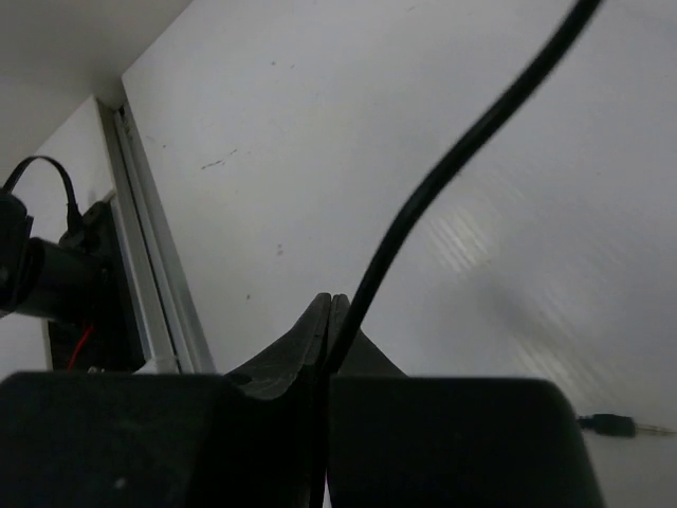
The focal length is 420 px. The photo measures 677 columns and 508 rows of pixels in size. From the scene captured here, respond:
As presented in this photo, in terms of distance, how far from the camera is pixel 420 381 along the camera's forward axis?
0.033 m

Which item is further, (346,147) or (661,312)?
(346,147)

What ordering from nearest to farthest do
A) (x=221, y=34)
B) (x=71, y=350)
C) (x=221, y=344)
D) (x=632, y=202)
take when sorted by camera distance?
(x=632, y=202) → (x=221, y=344) → (x=71, y=350) → (x=221, y=34)

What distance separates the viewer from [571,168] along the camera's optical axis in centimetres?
22.2

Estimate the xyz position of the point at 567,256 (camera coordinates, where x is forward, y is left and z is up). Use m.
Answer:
(0.208, -0.111, -0.003)

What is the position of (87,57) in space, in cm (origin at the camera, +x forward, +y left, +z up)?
(49.4, 31.4, 23.3)

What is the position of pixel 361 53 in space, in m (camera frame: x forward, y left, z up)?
(0.330, -0.011, 0.158)

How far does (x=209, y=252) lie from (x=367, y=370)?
276 millimetres

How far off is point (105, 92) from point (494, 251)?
53.5 centimetres

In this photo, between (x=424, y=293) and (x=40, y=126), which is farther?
(x=40, y=126)

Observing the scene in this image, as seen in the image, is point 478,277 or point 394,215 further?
point 394,215

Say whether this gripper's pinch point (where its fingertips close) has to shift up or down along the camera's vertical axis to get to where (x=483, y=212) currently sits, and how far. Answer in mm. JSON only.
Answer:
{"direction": "up", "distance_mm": 41}

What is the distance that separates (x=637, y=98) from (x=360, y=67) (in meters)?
0.190

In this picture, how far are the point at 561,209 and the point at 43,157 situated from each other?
529 millimetres

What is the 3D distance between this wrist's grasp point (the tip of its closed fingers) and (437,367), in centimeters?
9.7

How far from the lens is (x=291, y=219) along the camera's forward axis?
0.992 feet

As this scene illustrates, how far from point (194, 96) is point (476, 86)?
291 mm

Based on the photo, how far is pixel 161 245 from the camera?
37.0 cm

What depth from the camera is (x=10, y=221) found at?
0.944 ft

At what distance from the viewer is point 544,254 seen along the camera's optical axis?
21.4 centimetres

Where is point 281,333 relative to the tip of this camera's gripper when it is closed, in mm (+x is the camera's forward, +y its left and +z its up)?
(122, 37, -35)

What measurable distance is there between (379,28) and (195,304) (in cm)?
26.2

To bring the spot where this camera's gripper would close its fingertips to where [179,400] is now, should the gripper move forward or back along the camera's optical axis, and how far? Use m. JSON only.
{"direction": "back", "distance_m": 0.117}

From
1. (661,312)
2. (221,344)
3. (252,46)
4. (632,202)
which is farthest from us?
(252,46)

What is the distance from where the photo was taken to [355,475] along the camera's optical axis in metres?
0.029

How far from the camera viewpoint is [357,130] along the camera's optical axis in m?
0.303

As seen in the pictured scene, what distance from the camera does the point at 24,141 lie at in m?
0.526
